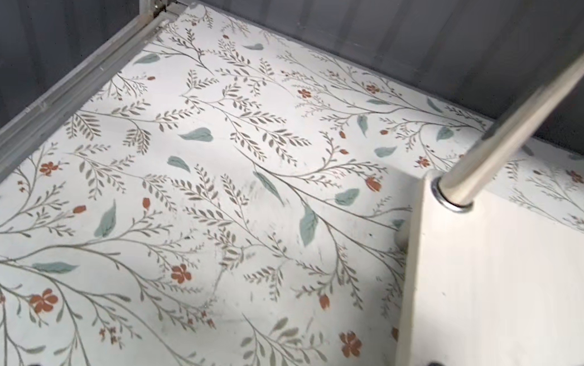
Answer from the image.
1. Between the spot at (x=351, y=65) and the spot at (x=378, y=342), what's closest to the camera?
spot at (x=378, y=342)
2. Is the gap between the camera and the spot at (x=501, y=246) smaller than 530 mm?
Yes.
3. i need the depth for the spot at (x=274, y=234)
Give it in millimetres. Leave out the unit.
311
